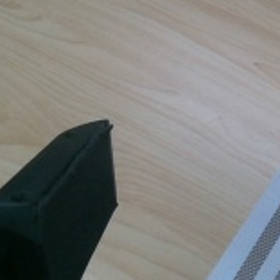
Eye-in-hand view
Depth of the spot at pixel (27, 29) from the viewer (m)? 0.418
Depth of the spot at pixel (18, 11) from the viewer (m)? 0.433
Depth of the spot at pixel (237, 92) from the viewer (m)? 0.323
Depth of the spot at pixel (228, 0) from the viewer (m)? 0.371
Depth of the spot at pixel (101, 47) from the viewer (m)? 0.383
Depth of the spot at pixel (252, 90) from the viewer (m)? 0.321
